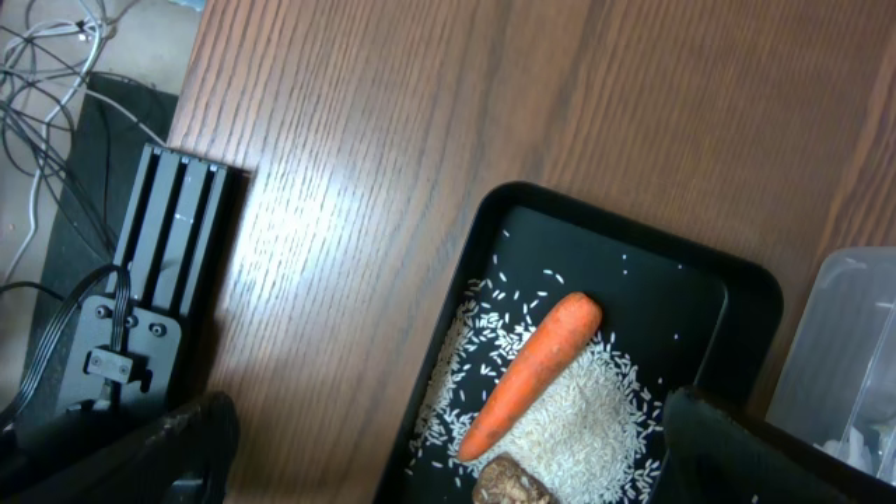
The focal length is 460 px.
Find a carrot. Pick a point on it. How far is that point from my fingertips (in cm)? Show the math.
Where the fingertips would meet: pixel (447, 413), depth ≈ 9.5 cm
Carrot: pixel (552, 349), depth ≈ 28.1 cm
Forward = object depth - fingertip depth = 28.1 - 9.5 = 18.6 cm
Right of the fingertips ≈ 6.3 cm
Down from the fingertips ≈ 2.6 cm
Straight-line distance = √(forward² + right² + down²) = √(18.6² + 6.3² + 2.6²) = 19.8 cm
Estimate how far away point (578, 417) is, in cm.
29.8
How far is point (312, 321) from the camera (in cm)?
31.5
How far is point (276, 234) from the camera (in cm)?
31.3
